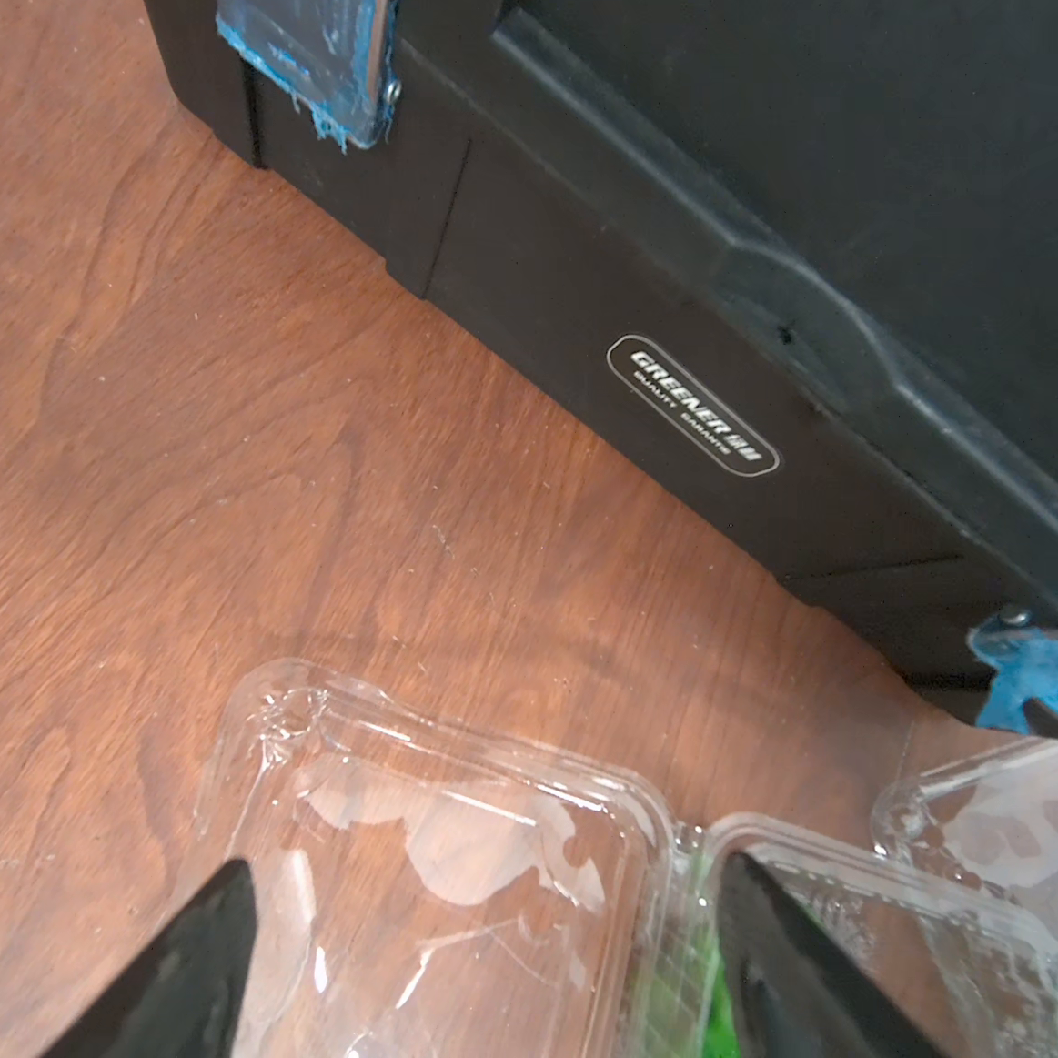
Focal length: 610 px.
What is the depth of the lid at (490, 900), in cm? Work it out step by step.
True size ≈ 14.9 cm
Opposite edges: (200, 845), (660, 933)
Size in the image = √((660 - 200)² + (933 - 845)²) = 468 px
Distance = focal length × true size / size in the image = 610 × 14.9 / 468 = 19.4 cm
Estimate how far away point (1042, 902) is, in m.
0.25
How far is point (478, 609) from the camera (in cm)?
20.9
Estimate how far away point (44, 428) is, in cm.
18.5
